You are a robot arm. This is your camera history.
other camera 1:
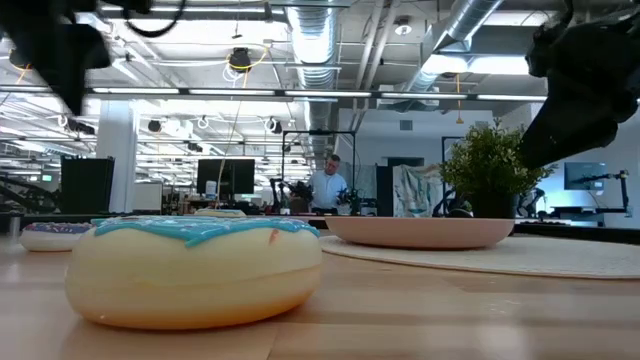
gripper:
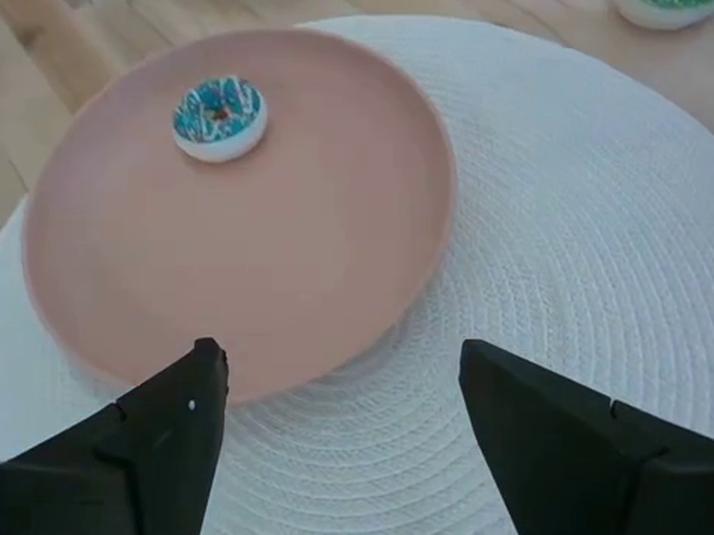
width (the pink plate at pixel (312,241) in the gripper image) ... 187 millimetres
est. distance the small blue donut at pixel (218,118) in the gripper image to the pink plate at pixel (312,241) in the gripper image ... 79 millimetres
